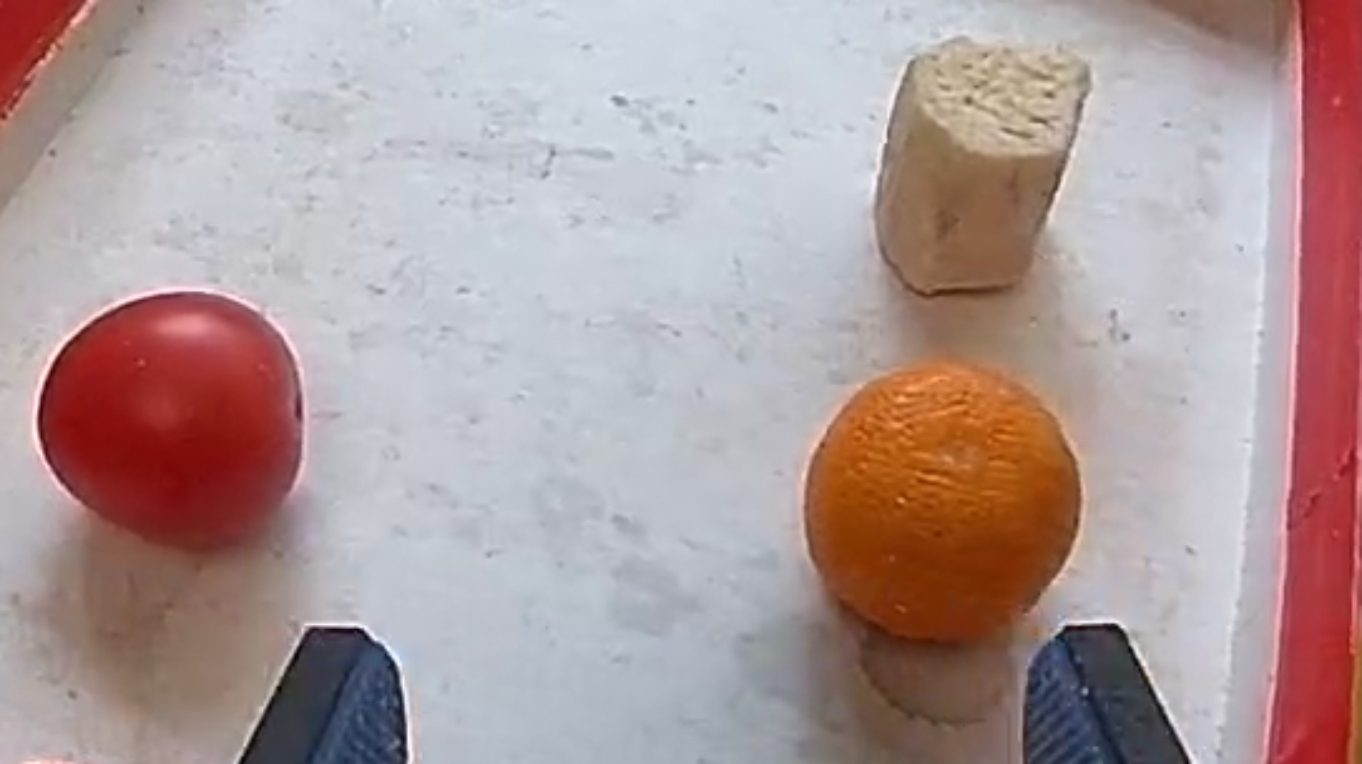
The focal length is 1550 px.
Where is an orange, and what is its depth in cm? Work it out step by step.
Pixel: (941, 503)
Edge pixels: (927, 644), (958, 362)
Size in pixels = sqrt((958 - 927)^2 + (644 - 362)^2) = 284 px
Real size ≈ 3.5 cm
Depth = focal length * real size / size in pixels = 1550 * 3.5 / 284 = 19.1 cm
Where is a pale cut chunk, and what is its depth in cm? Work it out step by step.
Pixel: (978, 164)
Edge pixels: (942, 295), (1005, 41)
Size in pixels = sqrt((1005 - 942)^2 + (295 - 41)^2) = 262 px
Real size ≈ 3.9 cm
Depth = focal length * real size / size in pixels = 1550 * 3.9 / 262 = 23.1 cm
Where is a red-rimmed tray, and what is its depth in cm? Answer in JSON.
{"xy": [1335, 227], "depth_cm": 22.9}
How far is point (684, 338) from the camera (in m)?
0.223
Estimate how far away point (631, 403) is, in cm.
21.5
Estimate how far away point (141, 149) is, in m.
0.233
